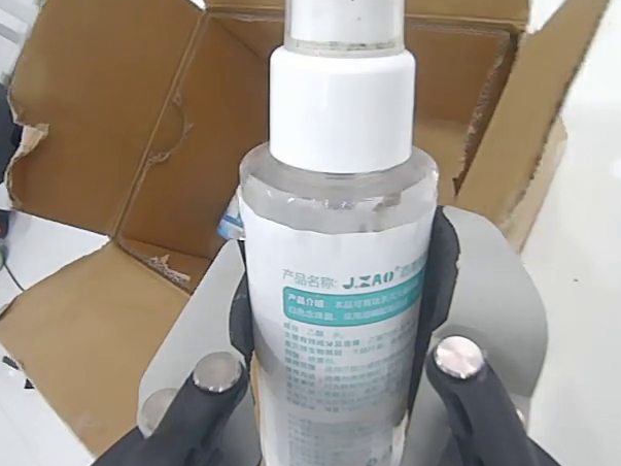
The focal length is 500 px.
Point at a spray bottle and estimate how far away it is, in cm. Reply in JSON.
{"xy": [341, 197], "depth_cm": 8.7}
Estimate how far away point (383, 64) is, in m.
0.09
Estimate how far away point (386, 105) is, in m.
0.09
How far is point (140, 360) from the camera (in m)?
0.33
